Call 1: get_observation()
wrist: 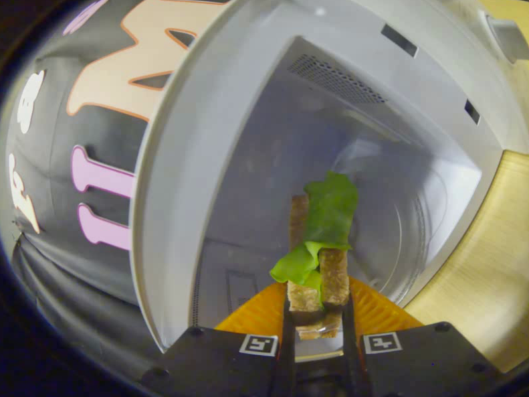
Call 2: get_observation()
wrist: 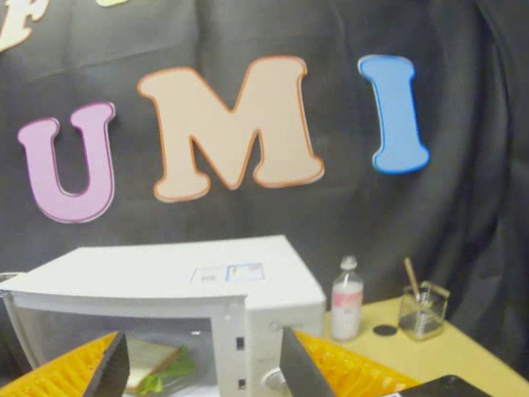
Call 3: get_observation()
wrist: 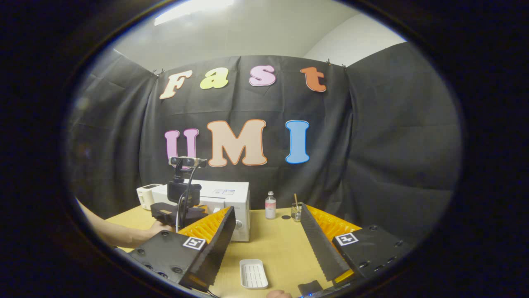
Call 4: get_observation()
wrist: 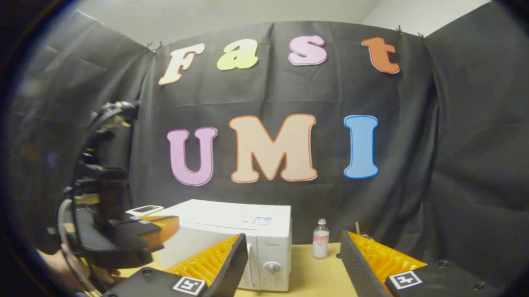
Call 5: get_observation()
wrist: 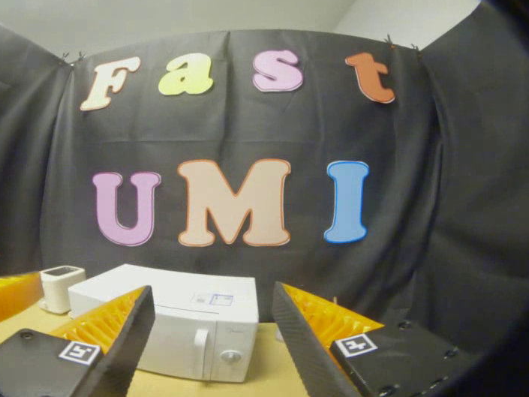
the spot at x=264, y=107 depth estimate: 80 cm
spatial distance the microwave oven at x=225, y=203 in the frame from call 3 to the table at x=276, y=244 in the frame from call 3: 31 cm
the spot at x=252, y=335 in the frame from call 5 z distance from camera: 38 cm
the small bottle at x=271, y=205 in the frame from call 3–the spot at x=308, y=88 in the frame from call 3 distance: 90 cm
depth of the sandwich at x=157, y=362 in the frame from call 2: 39 cm
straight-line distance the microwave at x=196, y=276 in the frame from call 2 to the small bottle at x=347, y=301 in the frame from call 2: 31 cm
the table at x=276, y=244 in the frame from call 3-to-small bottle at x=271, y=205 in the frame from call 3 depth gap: 22 cm
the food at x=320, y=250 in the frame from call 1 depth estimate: 11 cm
